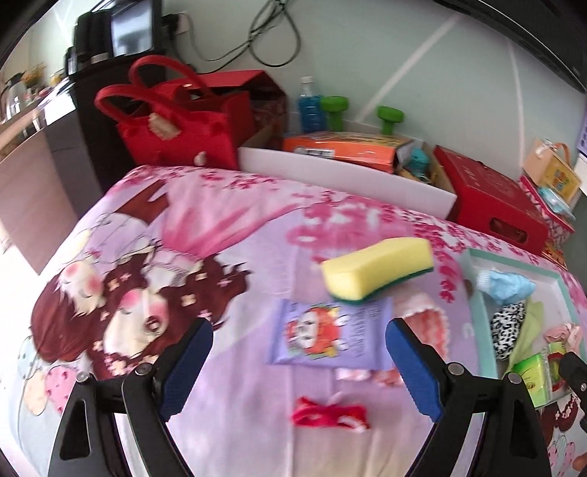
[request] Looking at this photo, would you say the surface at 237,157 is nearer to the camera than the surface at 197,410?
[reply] No
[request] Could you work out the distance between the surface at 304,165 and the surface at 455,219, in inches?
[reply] 13.0
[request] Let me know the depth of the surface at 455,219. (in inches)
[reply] 16.2
